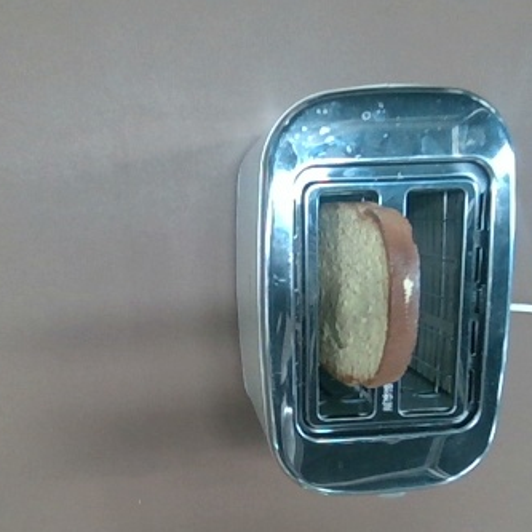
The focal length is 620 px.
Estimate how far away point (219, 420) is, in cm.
57.7
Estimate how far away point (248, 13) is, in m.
0.502
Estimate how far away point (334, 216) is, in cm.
37.6
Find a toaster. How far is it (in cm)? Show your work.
Location: (382, 133)
Edges: (376, 87), (376, 492)
Apparent size = 492 − 87 = 405 px
Actual size ≈ 24.7 cm
Depth = focal length × actual size / apparent size = 620 × 24.7 / 405 = 37.8 cm
